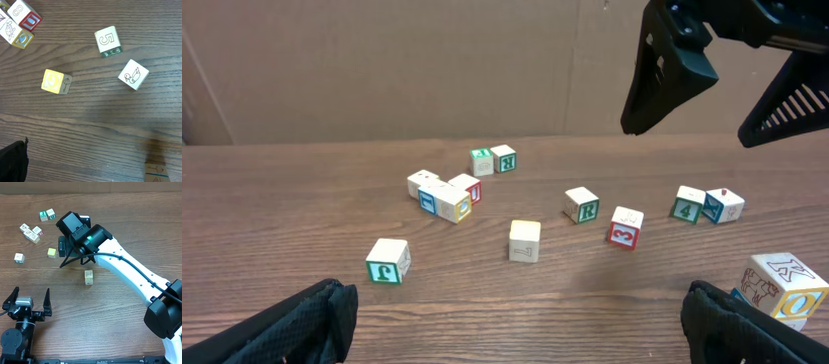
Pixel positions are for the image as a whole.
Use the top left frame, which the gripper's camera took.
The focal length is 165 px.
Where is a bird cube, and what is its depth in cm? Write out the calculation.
Position in the image: (133, 75)
Endpoints: (124, 68), (143, 81)
Span in pixels = sqrt((143 - 124)^2 + (81 - 68)^2) = 23 px
Actual span ≈ 3.1 cm
Distance from the camera = focal length * actual span / span in pixels = 165 * 3.1 / 23 = 22.2 cm
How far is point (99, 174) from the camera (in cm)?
25.0
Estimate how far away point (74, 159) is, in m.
0.257
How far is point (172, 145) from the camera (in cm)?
23.3
